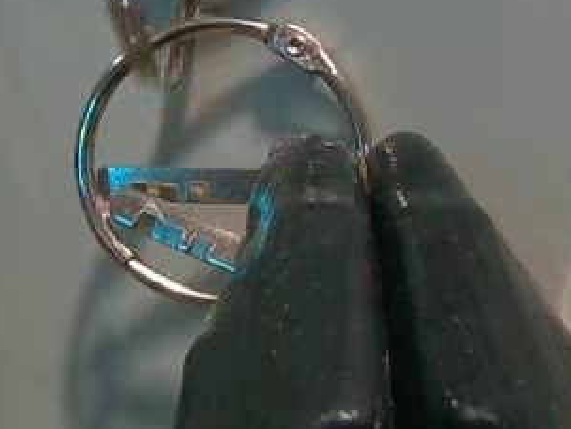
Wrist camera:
Quick one: how much further out is the point at (29, 293) than the point at (424, 72) in mm? Answer: 50 millimetres
Which is nearer to the camera, would you say: the point at (547, 82) or the point at (8, 159)? Answer: the point at (547, 82)
Say which is more distant from the camera: the point at (458, 180) or the point at (191, 61). Answer: the point at (191, 61)
Depth estimate for the point at (367, 152), please. (Unit: mm) Answer: 101 millimetres
Distance from the point at (547, 82) to the point at (29, 293) in mm? Answer: 101 millimetres
